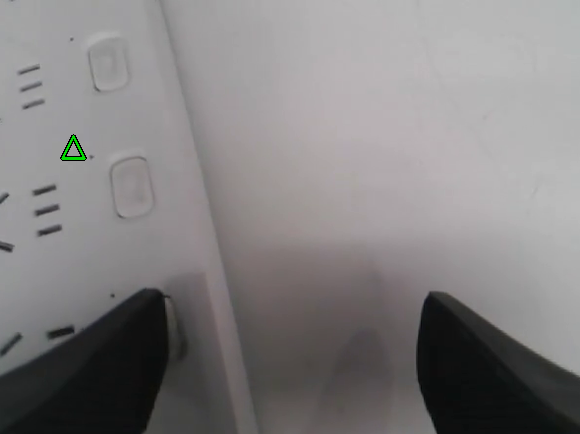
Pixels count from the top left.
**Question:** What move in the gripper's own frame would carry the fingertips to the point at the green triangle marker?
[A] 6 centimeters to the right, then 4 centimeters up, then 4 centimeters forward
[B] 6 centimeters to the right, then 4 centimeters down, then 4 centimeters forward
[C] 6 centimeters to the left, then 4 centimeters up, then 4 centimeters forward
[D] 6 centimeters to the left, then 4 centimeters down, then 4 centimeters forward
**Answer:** [C]

